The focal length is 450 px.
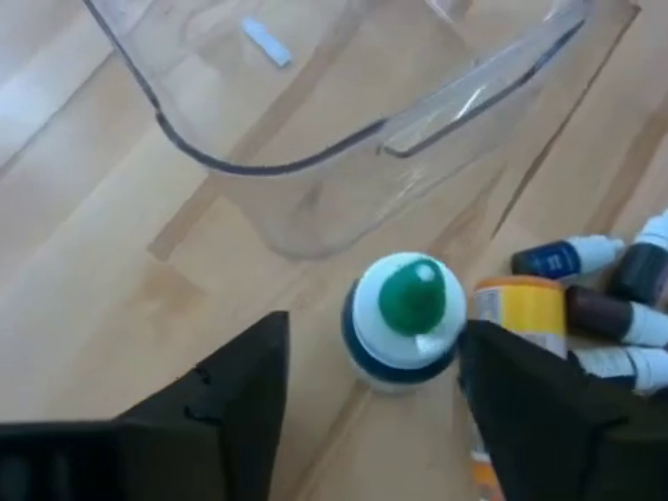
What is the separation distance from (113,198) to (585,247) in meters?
0.22

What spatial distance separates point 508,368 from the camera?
81 millimetres

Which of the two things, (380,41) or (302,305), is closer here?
(302,305)

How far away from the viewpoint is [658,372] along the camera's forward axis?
0.18 metres

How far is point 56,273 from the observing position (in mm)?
213

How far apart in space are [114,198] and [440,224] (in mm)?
161

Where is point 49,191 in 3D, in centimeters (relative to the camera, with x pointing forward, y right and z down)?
(22.7, -14.3, -3.0)

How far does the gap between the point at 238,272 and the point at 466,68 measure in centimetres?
16.1

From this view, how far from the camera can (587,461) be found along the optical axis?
6.1cm

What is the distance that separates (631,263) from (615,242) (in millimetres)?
11

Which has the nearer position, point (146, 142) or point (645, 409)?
point (645, 409)

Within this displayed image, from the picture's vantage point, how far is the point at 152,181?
0.744ft

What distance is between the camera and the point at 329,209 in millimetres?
219

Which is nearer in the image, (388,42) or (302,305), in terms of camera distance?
(302,305)

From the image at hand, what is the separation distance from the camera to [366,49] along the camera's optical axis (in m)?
0.25

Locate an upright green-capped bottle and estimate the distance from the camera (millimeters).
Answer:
(404, 313), 108 millimeters

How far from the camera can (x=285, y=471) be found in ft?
0.60

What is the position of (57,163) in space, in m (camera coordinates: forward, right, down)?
(0.232, -0.142, -0.045)
